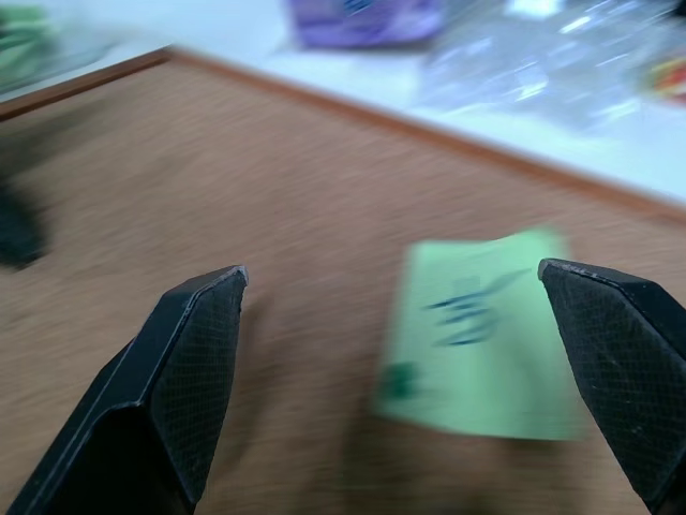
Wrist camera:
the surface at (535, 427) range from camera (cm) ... 11.8
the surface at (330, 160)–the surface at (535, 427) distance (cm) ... 15.5
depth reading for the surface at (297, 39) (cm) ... 34.6
